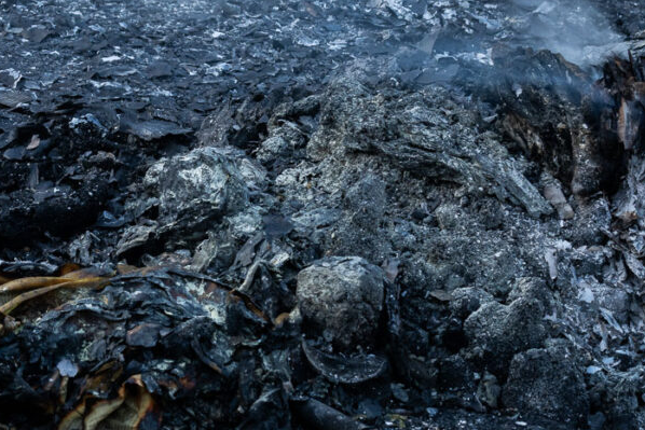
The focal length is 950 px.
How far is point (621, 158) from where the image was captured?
5.22 metres

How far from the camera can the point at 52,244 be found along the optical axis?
5467mm

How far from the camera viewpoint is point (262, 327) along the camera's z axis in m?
4.36

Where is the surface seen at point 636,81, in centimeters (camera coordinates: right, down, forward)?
(165, -69, 523)

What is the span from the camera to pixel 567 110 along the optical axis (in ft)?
17.4

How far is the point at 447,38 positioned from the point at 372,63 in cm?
107

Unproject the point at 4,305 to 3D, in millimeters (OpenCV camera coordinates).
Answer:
(-1396, 395, 4083)

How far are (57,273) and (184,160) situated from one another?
3.69 feet

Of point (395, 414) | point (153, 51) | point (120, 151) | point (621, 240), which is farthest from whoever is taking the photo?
point (153, 51)

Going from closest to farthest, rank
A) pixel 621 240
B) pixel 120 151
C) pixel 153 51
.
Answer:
pixel 621 240
pixel 120 151
pixel 153 51

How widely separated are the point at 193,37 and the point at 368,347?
434cm

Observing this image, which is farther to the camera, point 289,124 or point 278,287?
point 289,124

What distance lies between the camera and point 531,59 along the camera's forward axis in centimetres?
560

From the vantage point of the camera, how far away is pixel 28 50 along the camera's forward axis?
761 centimetres

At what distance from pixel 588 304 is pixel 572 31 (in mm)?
3812

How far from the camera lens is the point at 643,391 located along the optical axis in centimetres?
440

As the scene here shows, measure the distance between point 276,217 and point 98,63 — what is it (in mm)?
3027

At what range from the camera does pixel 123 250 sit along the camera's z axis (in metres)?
5.04

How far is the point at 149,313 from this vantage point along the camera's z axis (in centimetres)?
420

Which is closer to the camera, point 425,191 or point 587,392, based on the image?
point 587,392

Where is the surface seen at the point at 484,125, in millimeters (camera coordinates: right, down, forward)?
(913, -499, 5541)

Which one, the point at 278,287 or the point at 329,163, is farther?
the point at 329,163

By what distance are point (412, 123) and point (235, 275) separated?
4.59 feet
